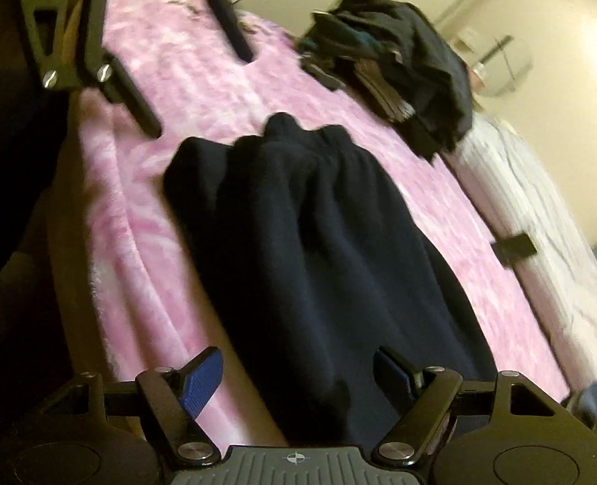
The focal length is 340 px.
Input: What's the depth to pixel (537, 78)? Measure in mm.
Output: 1453mm
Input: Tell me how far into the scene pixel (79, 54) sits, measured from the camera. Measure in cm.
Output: 11.0cm
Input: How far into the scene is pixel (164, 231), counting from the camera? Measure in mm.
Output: 175mm
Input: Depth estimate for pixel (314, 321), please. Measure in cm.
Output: 14.9cm
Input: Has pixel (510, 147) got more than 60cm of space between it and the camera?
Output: yes
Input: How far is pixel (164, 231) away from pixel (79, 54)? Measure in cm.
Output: 10.5cm
